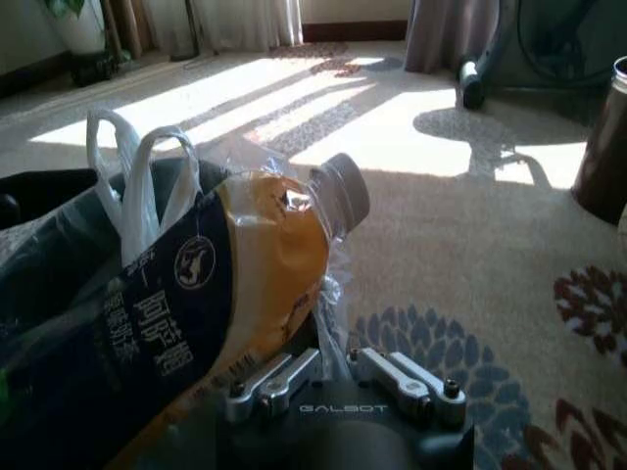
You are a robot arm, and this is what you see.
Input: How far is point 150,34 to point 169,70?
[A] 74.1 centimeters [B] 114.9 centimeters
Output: [A] 74.1 centimeters
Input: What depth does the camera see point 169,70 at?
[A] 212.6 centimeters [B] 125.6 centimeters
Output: [A] 212.6 centimeters
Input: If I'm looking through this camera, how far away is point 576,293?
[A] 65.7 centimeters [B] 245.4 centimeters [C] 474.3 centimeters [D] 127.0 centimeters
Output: [A] 65.7 centimeters
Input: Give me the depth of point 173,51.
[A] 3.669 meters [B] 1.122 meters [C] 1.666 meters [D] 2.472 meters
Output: [D] 2.472 meters
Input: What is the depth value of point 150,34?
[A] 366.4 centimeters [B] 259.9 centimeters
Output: [B] 259.9 centimeters
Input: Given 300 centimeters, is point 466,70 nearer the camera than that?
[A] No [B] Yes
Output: [B] Yes
